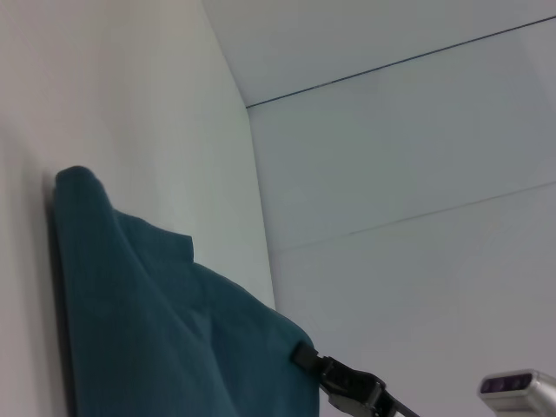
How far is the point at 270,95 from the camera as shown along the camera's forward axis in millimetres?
1168

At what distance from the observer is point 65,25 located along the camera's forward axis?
0.39 metres

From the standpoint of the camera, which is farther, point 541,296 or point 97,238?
point 541,296

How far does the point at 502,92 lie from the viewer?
102.7 centimetres

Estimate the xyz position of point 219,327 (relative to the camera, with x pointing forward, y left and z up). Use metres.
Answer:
(0.436, 0.043, -0.095)

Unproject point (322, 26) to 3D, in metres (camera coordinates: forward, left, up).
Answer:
(1.027, -0.098, 0.358)

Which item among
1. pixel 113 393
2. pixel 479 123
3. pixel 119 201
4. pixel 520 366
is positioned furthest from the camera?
pixel 479 123

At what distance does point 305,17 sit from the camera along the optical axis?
1.00 m

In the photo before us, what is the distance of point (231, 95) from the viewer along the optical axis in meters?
1.03

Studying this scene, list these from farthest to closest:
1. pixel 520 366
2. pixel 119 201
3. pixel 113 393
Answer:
pixel 520 366
pixel 119 201
pixel 113 393

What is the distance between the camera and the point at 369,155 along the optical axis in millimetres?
1049

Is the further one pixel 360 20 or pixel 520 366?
pixel 360 20

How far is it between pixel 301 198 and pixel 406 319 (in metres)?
0.31

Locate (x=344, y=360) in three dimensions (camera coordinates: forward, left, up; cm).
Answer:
(87.3, -11.9, -24.4)

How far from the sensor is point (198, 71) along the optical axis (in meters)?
0.79

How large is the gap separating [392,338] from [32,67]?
707mm

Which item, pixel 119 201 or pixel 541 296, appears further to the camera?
pixel 541 296

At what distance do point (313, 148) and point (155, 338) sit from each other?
84.5cm

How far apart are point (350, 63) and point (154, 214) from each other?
77.2 centimetres

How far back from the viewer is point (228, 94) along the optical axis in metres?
1.01

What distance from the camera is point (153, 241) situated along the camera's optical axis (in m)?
0.42

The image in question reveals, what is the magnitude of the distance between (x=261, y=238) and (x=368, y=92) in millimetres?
401

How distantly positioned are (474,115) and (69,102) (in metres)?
0.85
